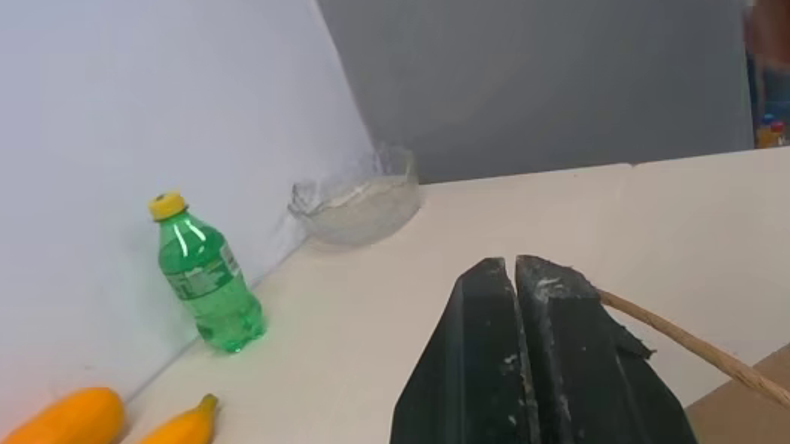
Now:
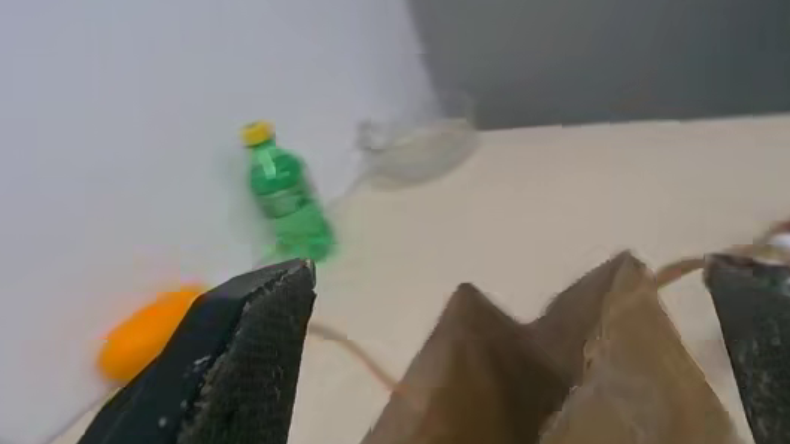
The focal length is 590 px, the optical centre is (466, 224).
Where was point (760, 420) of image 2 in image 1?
on the gripper
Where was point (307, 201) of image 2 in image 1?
[230, 278]
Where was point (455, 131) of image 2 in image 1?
[395, 189]
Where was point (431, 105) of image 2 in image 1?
[369, 161]
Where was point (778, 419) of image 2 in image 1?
on the gripper
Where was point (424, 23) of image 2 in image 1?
[357, 76]
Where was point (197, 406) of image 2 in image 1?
on the gripper
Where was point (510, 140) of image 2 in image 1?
[455, 195]
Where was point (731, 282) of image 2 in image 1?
on the gripper
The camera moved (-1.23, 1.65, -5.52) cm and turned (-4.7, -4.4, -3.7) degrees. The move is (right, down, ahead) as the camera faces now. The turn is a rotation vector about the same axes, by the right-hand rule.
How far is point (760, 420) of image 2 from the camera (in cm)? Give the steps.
Same point in image 1: it moves with the camera, so can't triangulate
Depth ~ 8.7 cm
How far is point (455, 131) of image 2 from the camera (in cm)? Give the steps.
Same point in image 1: (395, 189)
Lens distortion: small
With the camera's turn undone = (395, 189) rotated by (4.7, 4.4, 3.7) degrees = (444, 137)
Disparity in x = 444 - 455 = -11 px
Pixels from centre = 444 - 466 = -22 px
Depth = (focal length * move right - pixels from centre * move ahead) / disparity = (590 * (-1.23) - (-22) * (-5.52)) / (-11) = (-725.7 - 121.44) / (-11) = -847.14 / (-11) = 77.0 cm
